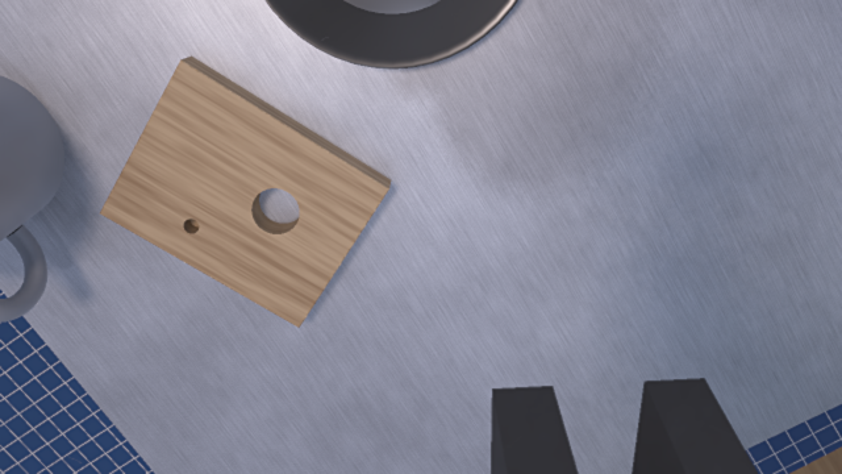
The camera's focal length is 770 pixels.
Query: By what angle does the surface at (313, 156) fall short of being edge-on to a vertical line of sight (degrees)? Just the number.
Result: 90
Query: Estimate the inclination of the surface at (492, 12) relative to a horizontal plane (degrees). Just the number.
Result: 19
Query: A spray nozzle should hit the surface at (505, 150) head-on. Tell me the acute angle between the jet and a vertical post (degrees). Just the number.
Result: 0
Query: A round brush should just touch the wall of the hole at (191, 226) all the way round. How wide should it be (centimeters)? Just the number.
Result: 0.8
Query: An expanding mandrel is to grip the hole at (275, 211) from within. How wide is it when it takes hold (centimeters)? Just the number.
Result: 2.3
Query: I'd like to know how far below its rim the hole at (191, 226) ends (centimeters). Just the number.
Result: 1.1
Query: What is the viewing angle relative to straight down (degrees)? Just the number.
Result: 19
